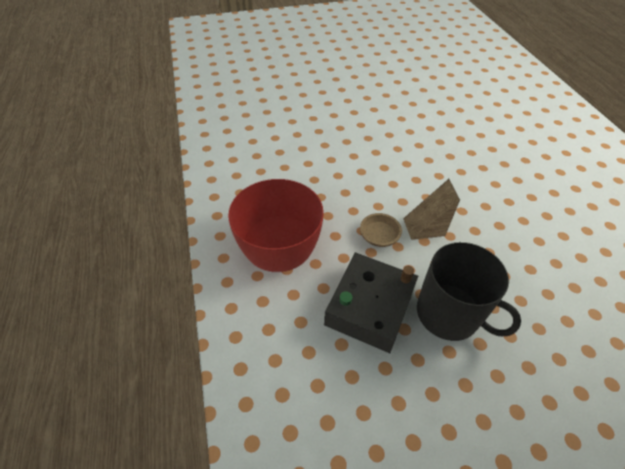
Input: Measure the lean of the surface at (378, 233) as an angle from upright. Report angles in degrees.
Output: 90
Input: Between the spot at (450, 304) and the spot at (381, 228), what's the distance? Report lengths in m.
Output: 0.226
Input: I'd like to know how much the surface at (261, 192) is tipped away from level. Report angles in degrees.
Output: 84
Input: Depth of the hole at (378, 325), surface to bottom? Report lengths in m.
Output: 0.012
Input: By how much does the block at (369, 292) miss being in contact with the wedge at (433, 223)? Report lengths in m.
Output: 0.095
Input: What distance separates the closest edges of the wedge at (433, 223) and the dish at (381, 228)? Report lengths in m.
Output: 0.019
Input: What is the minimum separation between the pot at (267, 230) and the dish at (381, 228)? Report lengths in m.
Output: 0.072
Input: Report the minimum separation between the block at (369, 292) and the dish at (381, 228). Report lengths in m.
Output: 0.048
